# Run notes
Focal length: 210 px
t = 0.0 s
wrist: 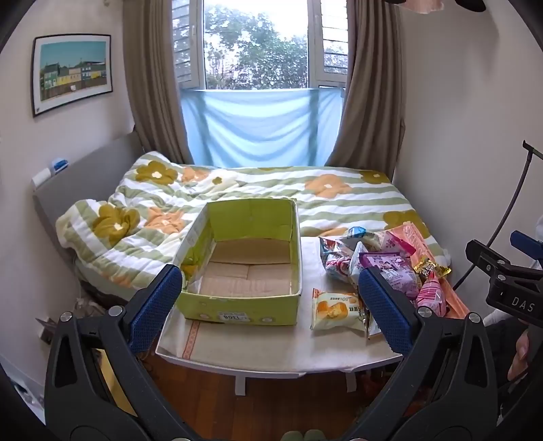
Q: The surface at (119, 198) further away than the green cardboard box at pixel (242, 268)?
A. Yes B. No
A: A
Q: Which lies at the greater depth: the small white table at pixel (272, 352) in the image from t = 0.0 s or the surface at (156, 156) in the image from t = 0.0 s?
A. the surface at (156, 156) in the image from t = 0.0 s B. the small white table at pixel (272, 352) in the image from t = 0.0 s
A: A
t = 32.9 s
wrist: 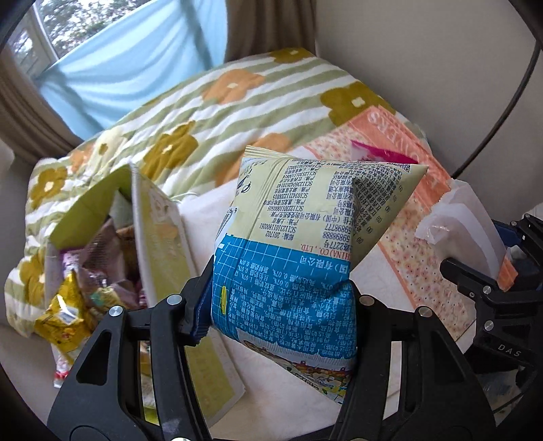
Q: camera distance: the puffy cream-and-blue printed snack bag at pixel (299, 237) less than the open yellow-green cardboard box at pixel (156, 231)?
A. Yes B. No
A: A
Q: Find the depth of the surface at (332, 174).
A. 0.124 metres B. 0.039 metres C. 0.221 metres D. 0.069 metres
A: D
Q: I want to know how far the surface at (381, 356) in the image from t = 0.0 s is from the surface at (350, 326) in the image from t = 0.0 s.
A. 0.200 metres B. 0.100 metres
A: B
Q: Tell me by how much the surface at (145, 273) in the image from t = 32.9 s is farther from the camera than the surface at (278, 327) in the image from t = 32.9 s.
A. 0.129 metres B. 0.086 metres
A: B
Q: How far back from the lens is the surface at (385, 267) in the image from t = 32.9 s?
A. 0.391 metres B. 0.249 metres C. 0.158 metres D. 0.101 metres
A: B
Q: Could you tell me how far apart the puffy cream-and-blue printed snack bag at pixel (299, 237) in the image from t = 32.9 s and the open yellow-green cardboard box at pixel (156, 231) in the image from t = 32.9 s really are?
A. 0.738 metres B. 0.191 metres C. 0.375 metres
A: B
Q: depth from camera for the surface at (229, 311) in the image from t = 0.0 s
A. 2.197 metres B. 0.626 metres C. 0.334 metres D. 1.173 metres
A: C
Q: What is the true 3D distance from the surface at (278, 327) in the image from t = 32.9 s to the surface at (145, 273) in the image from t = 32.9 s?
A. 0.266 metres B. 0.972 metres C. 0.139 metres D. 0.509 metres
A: C
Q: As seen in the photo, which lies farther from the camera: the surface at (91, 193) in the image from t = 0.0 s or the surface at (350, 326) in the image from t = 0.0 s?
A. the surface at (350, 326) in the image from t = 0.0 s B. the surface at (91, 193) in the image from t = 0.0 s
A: B
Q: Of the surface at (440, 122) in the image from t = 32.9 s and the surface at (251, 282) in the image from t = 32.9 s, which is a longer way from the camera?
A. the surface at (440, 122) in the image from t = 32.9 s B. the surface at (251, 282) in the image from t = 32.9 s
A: A
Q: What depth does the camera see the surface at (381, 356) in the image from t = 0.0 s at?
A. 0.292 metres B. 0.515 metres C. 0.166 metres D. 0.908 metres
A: A
